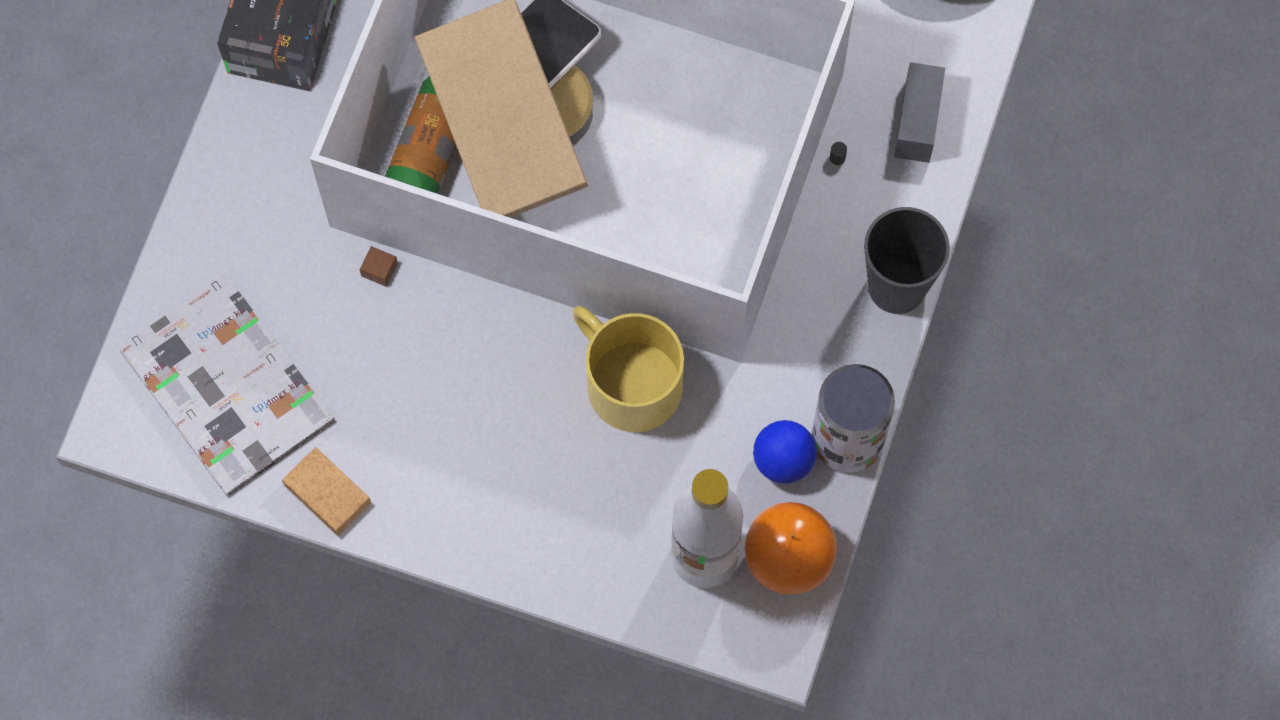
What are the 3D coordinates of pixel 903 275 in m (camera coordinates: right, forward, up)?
(0.241, 2.720, 0.077)

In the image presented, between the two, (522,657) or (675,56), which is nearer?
(675,56)

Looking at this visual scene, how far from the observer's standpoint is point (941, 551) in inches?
135.69

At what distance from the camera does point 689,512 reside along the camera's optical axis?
2.477 metres

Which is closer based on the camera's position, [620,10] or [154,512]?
[620,10]

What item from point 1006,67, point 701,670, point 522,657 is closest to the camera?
point 701,670

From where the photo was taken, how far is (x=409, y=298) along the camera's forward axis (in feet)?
8.919

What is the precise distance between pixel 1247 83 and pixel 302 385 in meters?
1.454

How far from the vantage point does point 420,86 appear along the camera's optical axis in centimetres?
277.9

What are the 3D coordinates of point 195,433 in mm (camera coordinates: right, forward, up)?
(-399, 2667, -66)

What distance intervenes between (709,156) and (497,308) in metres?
0.245

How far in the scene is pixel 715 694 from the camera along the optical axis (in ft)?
11.141

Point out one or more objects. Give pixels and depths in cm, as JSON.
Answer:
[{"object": "book", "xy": [226, 385], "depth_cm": 268.1}, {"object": "can", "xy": [852, 417], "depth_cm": 255.6}]

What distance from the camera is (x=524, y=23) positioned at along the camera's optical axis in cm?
268.9

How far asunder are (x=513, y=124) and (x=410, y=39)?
0.603 ft

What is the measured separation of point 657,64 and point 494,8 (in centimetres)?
18.8

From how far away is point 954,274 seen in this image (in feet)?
11.648

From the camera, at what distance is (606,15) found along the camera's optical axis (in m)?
2.801
